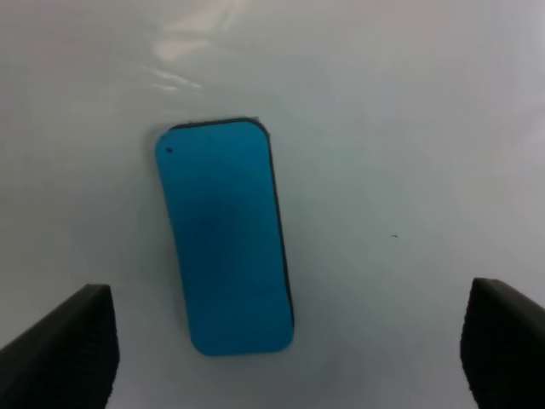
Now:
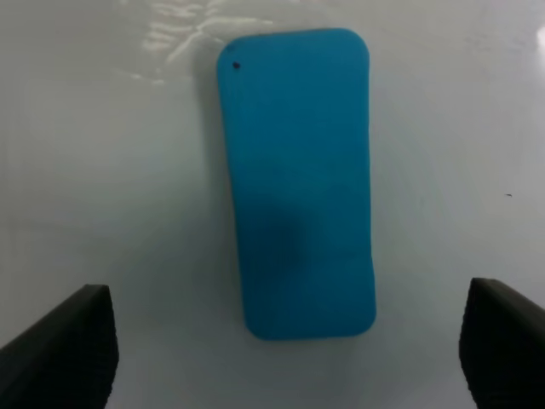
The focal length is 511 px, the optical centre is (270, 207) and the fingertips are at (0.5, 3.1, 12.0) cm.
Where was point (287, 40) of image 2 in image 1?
[206, 131]
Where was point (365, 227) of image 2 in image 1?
[279, 268]
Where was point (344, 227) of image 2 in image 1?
[262, 268]
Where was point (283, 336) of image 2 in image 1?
[221, 352]
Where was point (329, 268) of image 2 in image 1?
[253, 300]
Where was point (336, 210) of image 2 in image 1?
[256, 255]
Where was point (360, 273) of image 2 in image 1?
[277, 303]
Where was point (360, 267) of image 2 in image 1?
[277, 299]
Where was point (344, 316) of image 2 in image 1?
[267, 337]
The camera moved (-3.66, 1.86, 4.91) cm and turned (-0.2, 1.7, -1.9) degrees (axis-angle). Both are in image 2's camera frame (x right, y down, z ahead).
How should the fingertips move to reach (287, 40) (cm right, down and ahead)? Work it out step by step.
Match in image 1: (206, 131)
Lens distortion: small
With the camera's turn undone = (206, 131) rotated by (0.2, -1.7, 1.9) degrees = (193, 127)
Shift in x = 193 - 287 = -94 px
Pixels from centre = 193 - 270 = -77 px
Depth = (focal length * move right - pixels from centre * move ahead) / shift = (511 * (-3.66) - (-77) * 4.91) / (-94) = (-1870.26 - (-378.07)) / (-94) = -1492.19 / (-94) = 15.9 cm
Right of the camera = (x - centre x) * depth / focal length = (287 - 270) * 15.9 / 511 = 0.5 cm
Down from the camera = (y - centre y) * depth / focal length = (40 - 207) * 15.9 / 511 = -5.2 cm
Offset = (right, down, depth) - fingertips = (0.5, -5.2, 15.9) - (0.5, 3.1, 12.0) = (0.0, -8.3, 3.9) cm
Between the fingers? no
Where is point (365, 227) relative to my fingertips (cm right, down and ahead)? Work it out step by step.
Match in image 1: (279, 268)
Lens distortion: small
With the camera's turn undone = (279, 268) rotated by (0.2, -1.7, 1.9) degrees = (262, 266)
Shift in x = 262 - 365 = -103 px
Pixels from centre = 262 - 270 = -8 px
Depth = (focal length * move right - pixels from centre * move ahead) / shift = (511 * (-3.66) - (-8) * 4.91) / (-103) = (-1870.26 - (-39.28)) / (-103) = -1830.98 / (-103) = 17.8 cm
Right of the camera = (x - centre x) * depth / focal length = (365 - 270) * 17.8 / 511 = 3.3 cm
Down from the camera = (y - centre y) * depth / focal length = (227 - 207) * 17.8 / 511 = 0.7 cm
Offset = (right, down, depth) - fingertips = (3.3, 0.7, 17.8) - (0.5, 3.1, 12.0) = (2.8, -2.4, 5.8) cm
Between the fingers? no
